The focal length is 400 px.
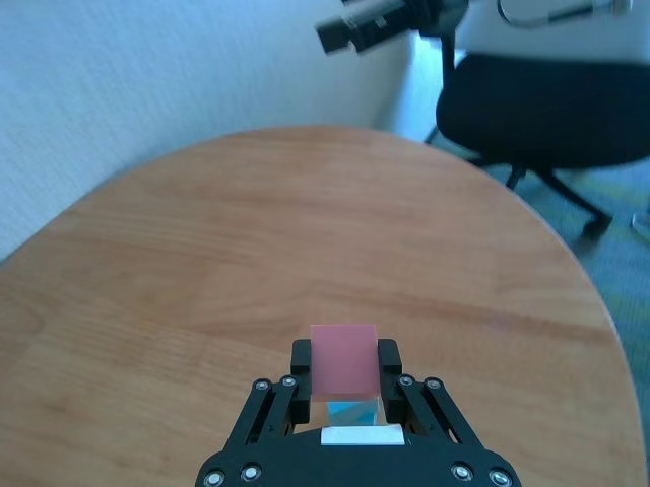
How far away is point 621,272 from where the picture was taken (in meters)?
1.154

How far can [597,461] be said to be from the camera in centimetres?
24.5

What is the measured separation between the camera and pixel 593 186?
137.2 cm

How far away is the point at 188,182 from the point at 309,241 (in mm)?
188

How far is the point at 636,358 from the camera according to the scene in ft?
3.291

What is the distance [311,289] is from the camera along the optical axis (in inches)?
14.05

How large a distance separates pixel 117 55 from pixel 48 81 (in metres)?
0.088

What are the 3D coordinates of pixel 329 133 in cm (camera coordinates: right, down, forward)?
(1.2, -14.4, 50.2)

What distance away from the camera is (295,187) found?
447mm

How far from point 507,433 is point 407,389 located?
0.168 m

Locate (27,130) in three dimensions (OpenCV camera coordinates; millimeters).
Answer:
(-312, -125, 421)

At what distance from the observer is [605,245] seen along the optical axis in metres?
1.219

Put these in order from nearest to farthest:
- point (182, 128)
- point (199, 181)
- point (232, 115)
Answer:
point (199, 181) → point (182, 128) → point (232, 115)

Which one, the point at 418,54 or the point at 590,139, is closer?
the point at 590,139

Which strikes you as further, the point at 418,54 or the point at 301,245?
the point at 418,54

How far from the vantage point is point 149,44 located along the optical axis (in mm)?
503

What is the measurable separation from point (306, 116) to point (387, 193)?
50.1cm
